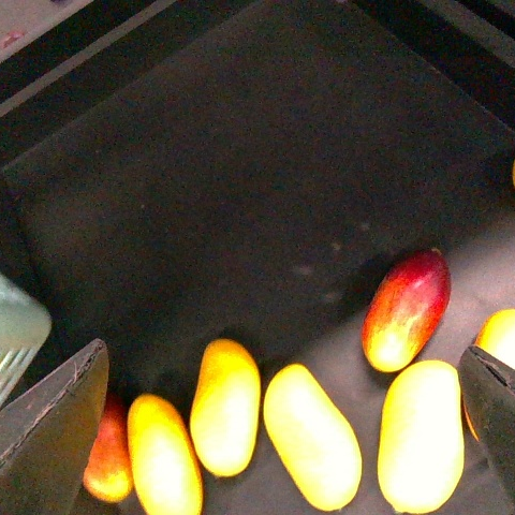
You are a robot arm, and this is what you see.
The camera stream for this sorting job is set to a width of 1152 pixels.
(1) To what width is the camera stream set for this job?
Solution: 1152 pixels
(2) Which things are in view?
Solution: Several mango-like fruits, a dark surface, gripper fingers and a pale, ribbed object.
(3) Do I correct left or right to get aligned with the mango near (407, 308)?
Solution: right
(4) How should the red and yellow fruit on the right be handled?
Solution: It should be grasped gently around its middle to avoid bruising the skin.
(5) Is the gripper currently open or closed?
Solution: The gripper appears to be open, with its two fingers wide apart.
